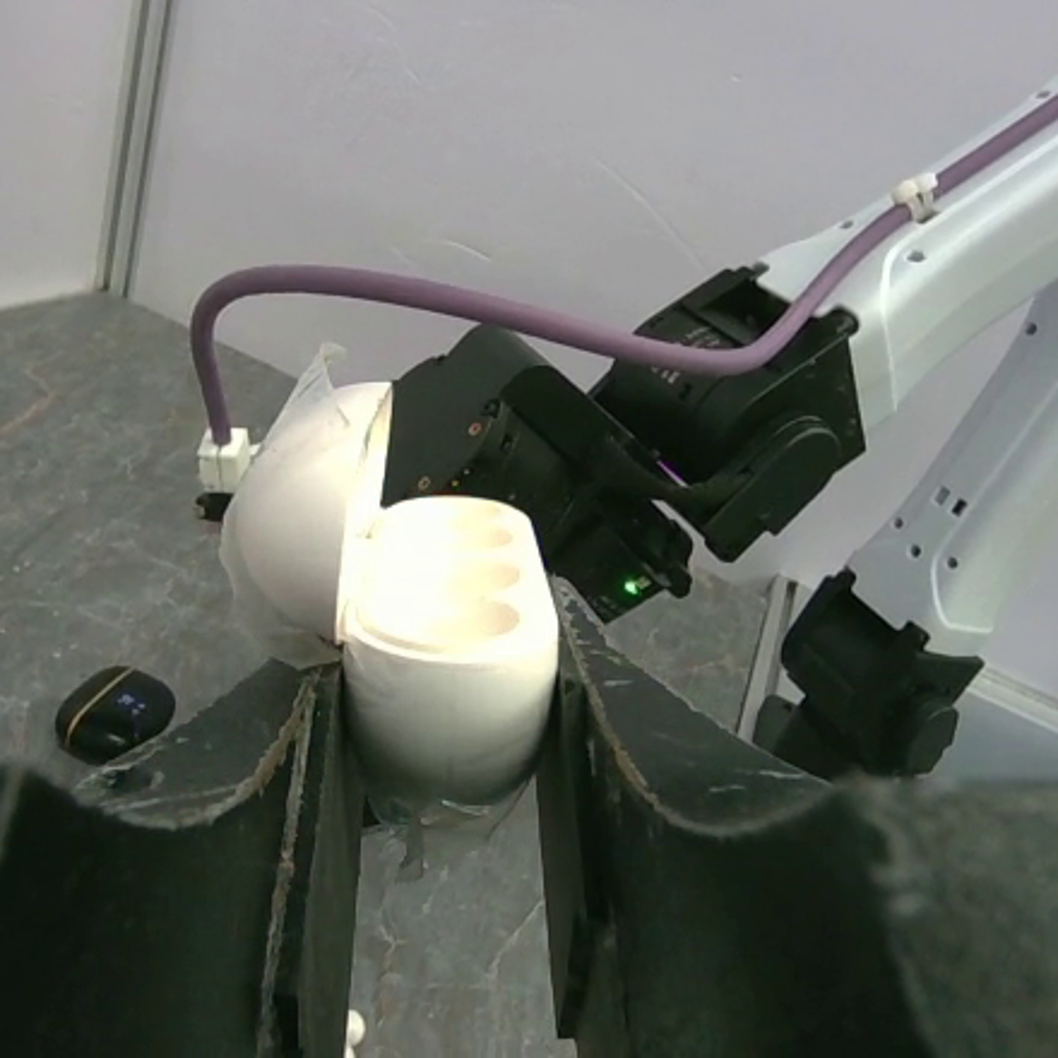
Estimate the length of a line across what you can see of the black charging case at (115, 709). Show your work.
Physical size ≈ 5.4 cm
Edge pixels: (58, 743), (162, 683)
Size in the image = √((162 - 58)² + (743 - 683)²) = 120 px
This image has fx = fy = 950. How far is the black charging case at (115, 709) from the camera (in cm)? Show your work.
Depth = focal length × physical size / size in the image = 950 × 5.4 / 120 = 42.8 cm
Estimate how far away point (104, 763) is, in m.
0.43
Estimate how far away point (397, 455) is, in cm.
28.5
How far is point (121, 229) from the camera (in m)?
0.96
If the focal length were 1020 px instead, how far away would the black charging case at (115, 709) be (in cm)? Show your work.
Depth = focal length × physical size / size in the image = 1020 × 5.4 / 120 = 45.9 cm
